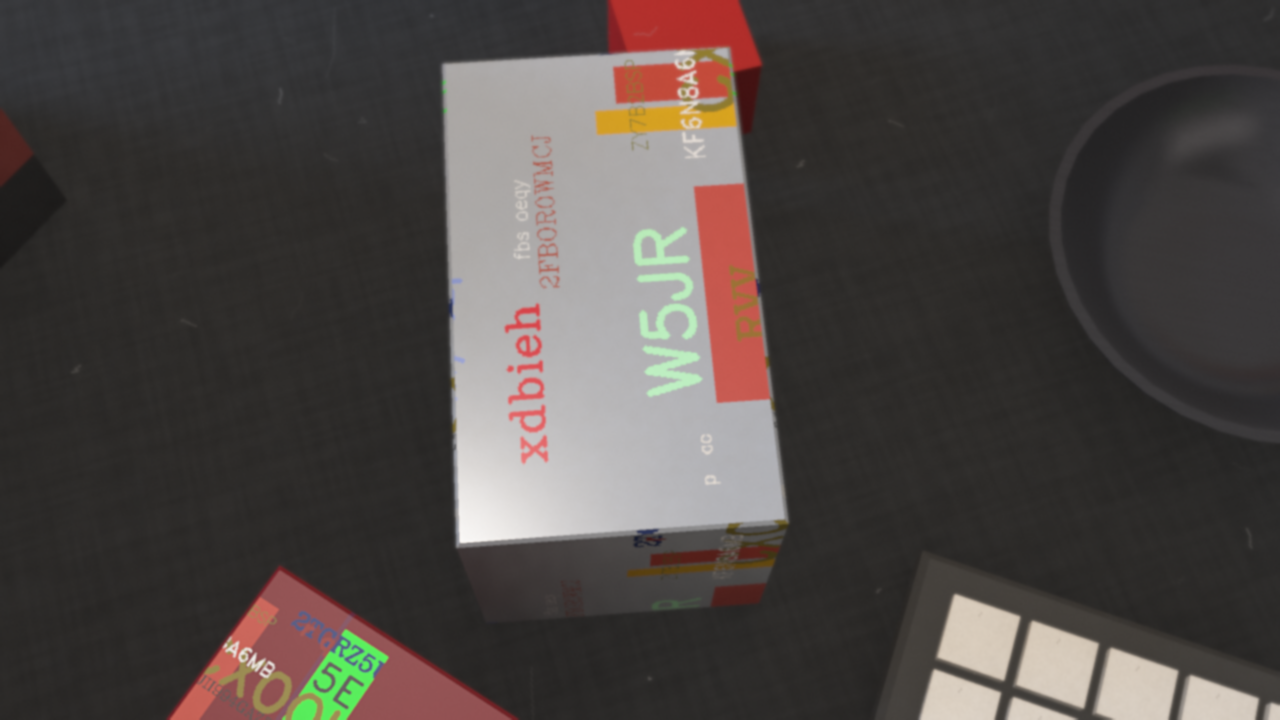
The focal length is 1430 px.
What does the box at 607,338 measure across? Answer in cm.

6.7

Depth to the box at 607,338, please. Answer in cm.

30.8

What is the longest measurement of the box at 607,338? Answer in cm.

13.3

